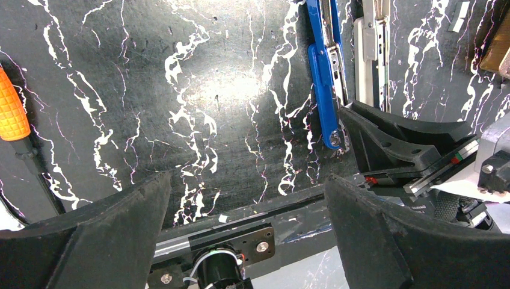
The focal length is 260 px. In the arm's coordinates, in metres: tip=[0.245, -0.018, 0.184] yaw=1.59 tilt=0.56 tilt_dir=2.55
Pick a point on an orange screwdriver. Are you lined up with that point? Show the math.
Orange screwdriver: pixel (15, 127)
Where the gripper would land: (197, 104)
Gap right in the picture ≈ -0.165 m
Gap up in the picture ≈ -0.001 m
Picture right, in the arm's axes = (cos(yaw), sin(yaw)) = (cos(1.59), sin(1.59)) = (-0.019, 1.000)
Picture up, in the arm's axes = (-sin(yaw), cos(yaw)) = (-1.000, -0.019)
Move = gap right · picture right + gap up · picture up = -0.165 · (-0.019, 1.000) + (-0.001) · (-1.000, -0.019) = (0.004, -0.165) m
Goal = tip + move = (0.245, -0.018) + (0.004, -0.165) = (0.249, -0.183) m
Length of the move = √(0.004² + (-0.165)²) = 0.165 m
Lined up (within 0.02 m)? 0.165 ≥ 0.02, so no
